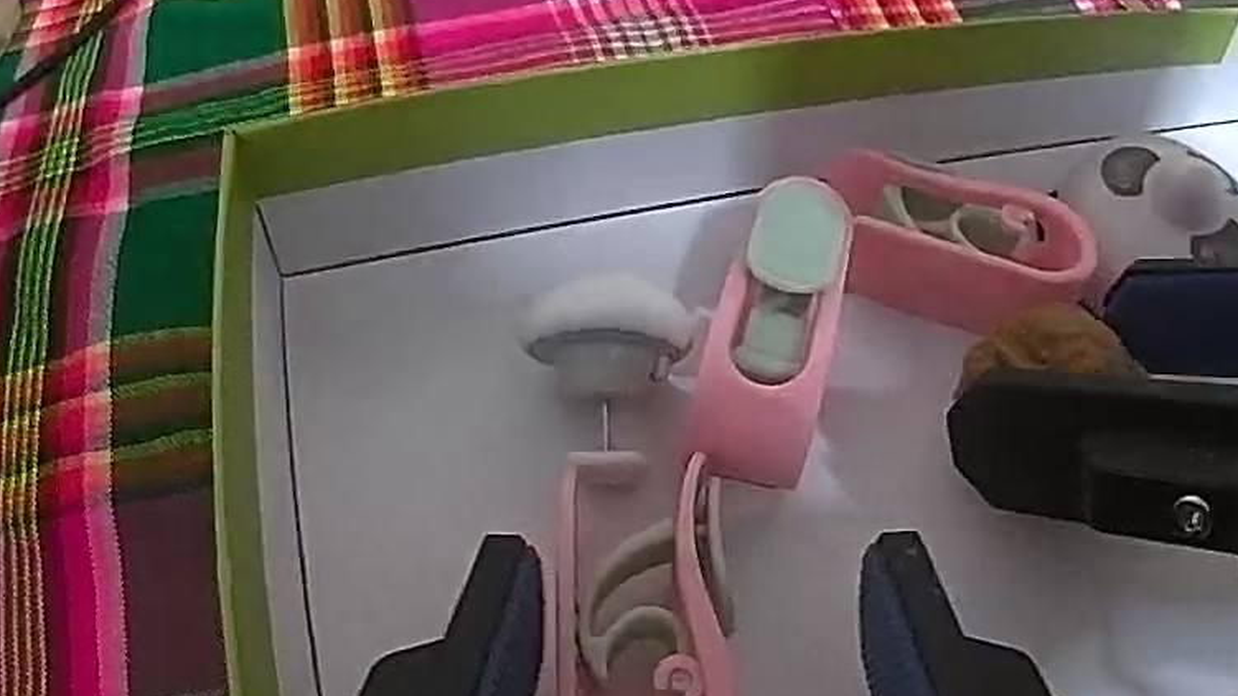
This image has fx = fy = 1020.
Q: Would the pink clip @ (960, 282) be in the half of this photo touching the neighbouring image if the neighbour went on the left?
A: No
Q: Which side edge of the frame is the pink clip farthest from: right or left?
A: Left
